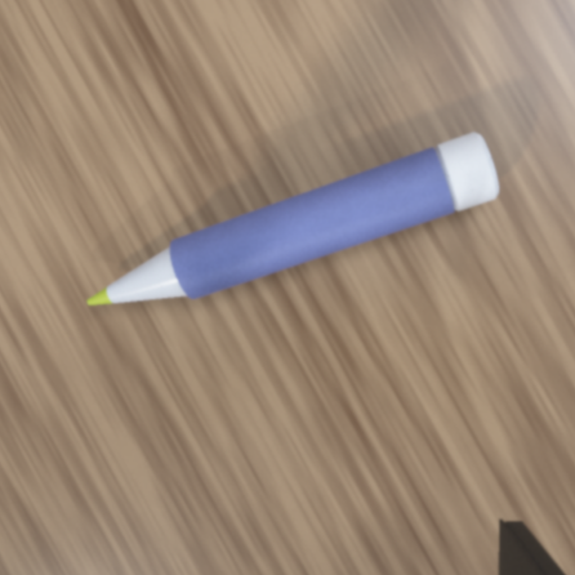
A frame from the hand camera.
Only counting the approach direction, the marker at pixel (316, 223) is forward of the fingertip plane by 0.030 m.
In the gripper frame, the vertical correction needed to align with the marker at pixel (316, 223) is 0.064 m up.
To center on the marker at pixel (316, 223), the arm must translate right.
